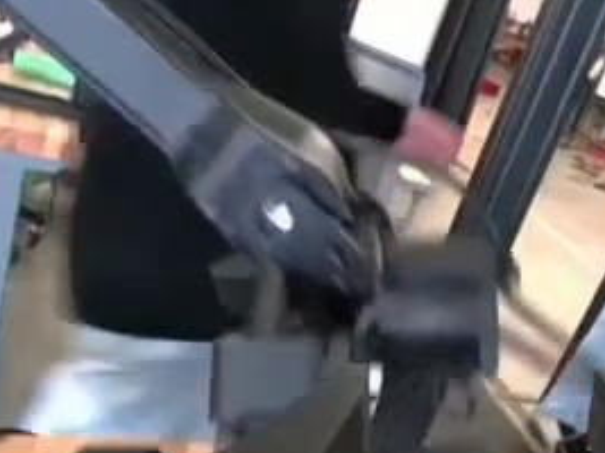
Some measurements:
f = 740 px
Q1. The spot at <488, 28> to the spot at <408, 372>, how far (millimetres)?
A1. 5037 millimetres or so.

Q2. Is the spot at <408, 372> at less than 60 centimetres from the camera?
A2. Yes.

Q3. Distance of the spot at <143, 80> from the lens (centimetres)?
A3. About 34.1 centimetres from the camera.

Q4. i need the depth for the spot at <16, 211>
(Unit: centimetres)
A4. Somewhere near 149.7 centimetres.

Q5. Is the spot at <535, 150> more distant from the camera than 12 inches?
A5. Yes.

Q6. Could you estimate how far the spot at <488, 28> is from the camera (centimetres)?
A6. I'd estimate 501.6 centimetres.

